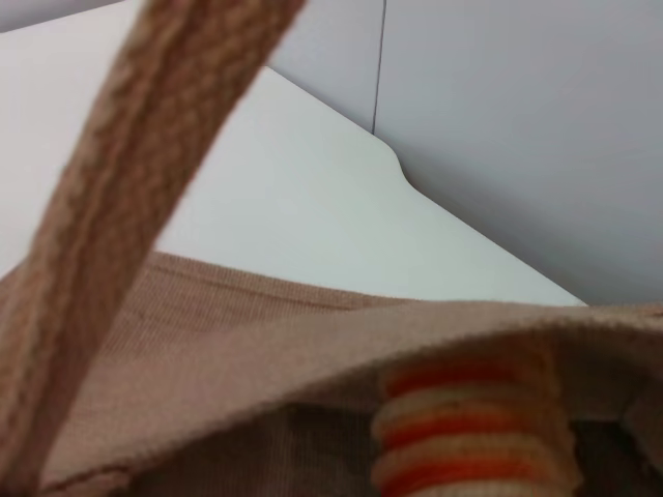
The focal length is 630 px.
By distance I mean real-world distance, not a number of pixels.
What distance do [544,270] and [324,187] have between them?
16.6 cm

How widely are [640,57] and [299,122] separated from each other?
274mm

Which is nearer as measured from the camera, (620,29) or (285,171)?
(620,29)

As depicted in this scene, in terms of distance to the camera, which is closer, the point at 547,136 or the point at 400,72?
the point at 547,136

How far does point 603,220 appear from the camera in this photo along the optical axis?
385mm

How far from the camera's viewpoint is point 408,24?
44.9cm

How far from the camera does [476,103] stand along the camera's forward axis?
428 millimetres

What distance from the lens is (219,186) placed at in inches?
17.96

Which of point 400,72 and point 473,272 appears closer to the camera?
point 473,272

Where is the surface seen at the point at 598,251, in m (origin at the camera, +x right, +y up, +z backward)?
(0.163, -0.001, -0.397)

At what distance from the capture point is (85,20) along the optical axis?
0.65 meters

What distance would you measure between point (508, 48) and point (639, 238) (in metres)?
0.14

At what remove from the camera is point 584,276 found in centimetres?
41.3

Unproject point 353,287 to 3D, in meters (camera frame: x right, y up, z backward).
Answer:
(0.009, -0.023, -0.383)

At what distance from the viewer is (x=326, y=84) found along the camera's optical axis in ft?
1.82

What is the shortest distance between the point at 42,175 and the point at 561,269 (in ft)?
1.22

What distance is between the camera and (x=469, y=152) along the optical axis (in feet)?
1.48
